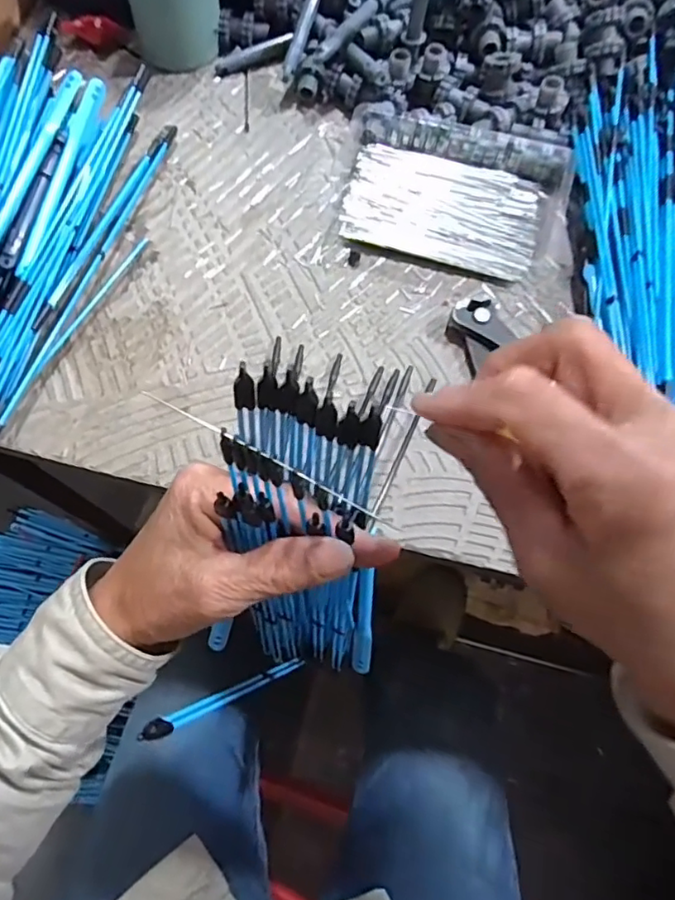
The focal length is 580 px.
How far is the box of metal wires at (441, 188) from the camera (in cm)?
38.6
